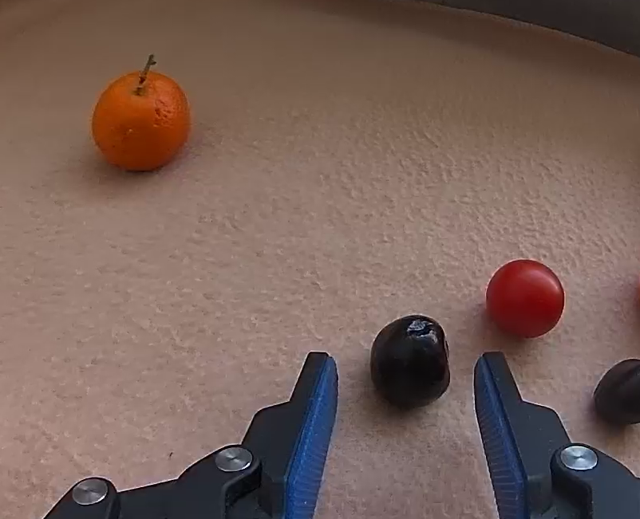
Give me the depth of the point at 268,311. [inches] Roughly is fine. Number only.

6

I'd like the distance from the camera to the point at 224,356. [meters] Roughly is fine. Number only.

0.13

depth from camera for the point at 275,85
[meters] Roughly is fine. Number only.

0.21

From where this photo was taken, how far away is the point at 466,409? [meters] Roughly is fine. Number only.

0.13

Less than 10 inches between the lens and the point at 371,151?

yes

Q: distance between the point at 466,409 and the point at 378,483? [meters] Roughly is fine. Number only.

0.03

